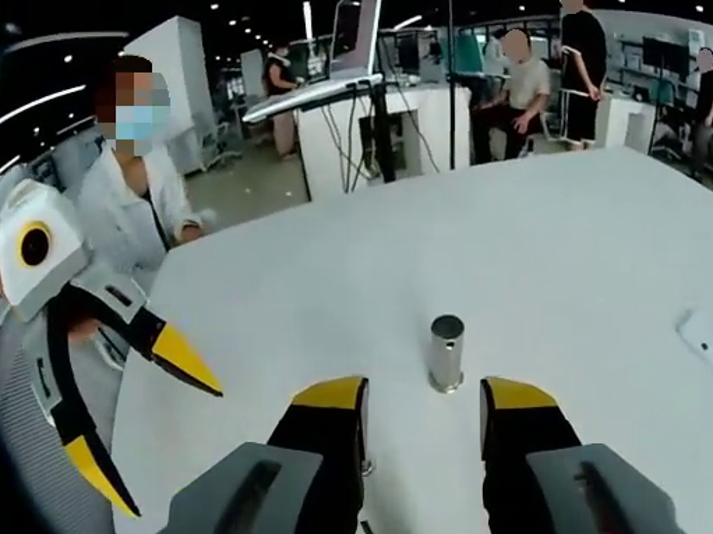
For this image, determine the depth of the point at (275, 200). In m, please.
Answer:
2.51 meters
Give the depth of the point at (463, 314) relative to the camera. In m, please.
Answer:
0.25 meters
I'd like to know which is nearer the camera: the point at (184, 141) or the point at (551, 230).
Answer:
the point at (551, 230)
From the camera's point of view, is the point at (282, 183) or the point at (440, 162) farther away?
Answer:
the point at (282, 183)
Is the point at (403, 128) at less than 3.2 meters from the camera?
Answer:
yes
